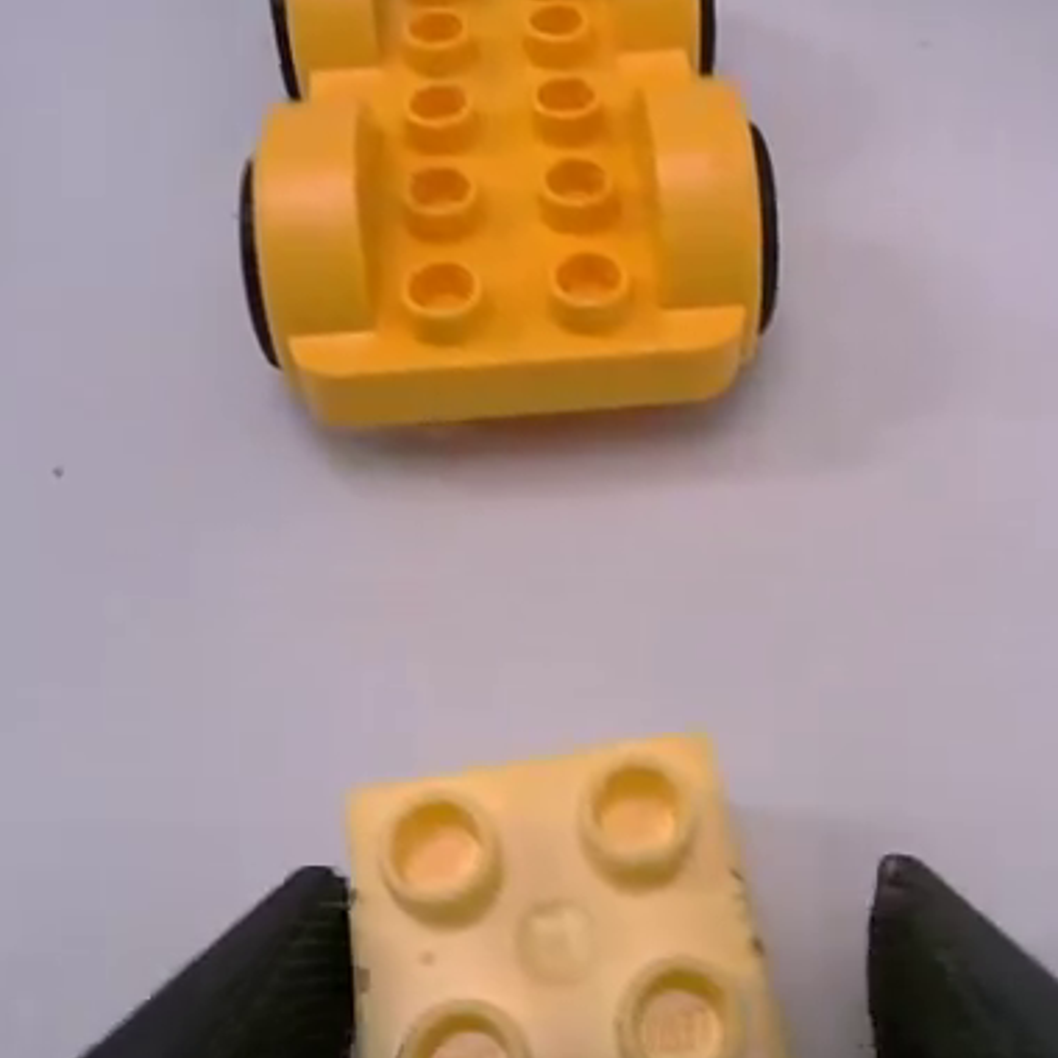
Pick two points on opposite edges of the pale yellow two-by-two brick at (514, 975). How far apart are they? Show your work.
Physical size ~ 3.1 cm
Opposite edges: (354, 991), (761, 953)
Size in the image = sqrt((761 - 354)**2 + (991 - 953)**2) = 409 px
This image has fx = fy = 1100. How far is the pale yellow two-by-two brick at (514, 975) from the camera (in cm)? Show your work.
Depth = focal length * physical size / size in the image = 1100 * 3.1 / 409 = 8.3 cm
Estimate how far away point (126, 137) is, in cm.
16.9
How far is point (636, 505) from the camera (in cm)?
13.2
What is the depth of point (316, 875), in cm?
8.9
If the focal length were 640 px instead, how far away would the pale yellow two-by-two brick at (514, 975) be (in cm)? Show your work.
Depth = focal length * physical size / size in the image = 640 * 3.1 / 409 = 4.9 cm
